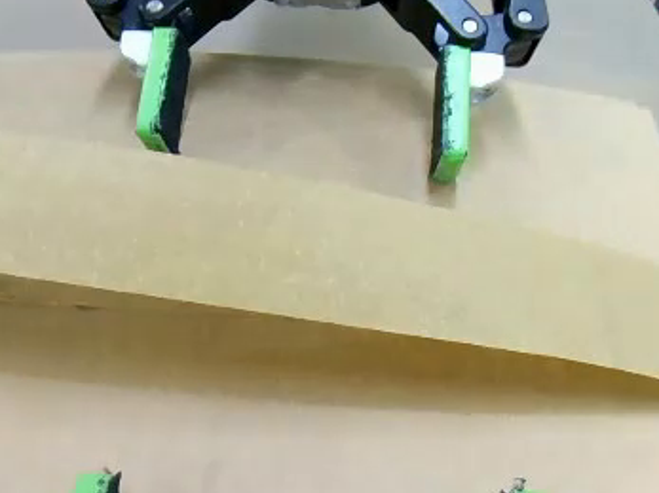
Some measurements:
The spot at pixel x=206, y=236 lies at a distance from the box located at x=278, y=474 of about 62 millimetres.
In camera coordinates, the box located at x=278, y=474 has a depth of 150 millimetres.
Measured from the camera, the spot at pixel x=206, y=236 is 171 millimetres away.
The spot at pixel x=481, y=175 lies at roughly 223 millimetres from the camera.
